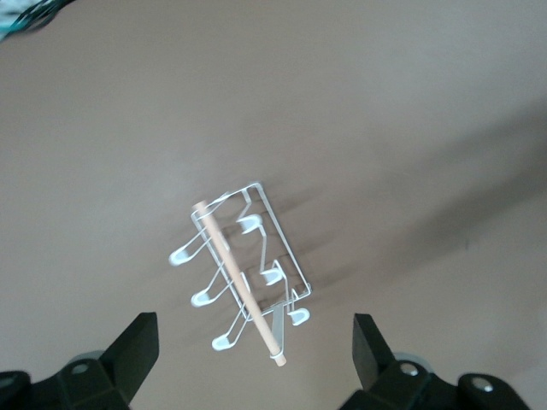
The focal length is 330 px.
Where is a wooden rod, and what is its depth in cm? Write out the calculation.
Location: (209, 224)
Opposite edges: (199, 203), (283, 365)
Size in the image = sqrt((283 - 199)^2 + (365 - 203)^2) = 182 px
Real size: about 24.8 cm
Depth = focal length * real size / size in the image = 330 * 24.8 / 182 = 45.0 cm
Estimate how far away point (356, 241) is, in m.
0.60
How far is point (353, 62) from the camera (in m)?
0.56
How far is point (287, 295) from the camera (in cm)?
61.9
